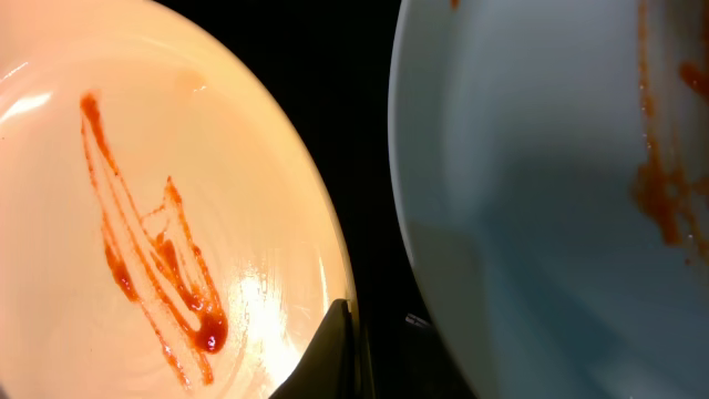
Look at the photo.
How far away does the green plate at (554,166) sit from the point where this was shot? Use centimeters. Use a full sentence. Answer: The camera sees the green plate at (554,166) at a depth of 7.7 cm.
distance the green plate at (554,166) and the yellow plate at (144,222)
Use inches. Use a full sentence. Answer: Measured in 3D, the distance from the green plate at (554,166) to the yellow plate at (144,222) is 4.8 in.
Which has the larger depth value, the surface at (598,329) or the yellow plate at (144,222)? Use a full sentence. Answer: Between the surface at (598,329) and the yellow plate at (144,222), the object deeper in the scene is the yellow plate at (144,222).
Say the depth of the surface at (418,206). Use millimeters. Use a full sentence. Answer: Measured from the camera, the surface at (418,206) is 78 mm away.
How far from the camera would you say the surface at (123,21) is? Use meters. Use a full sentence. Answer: From the viewpoint of this photo, the surface at (123,21) is 0.116 m away.
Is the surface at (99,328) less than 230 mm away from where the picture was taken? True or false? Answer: true
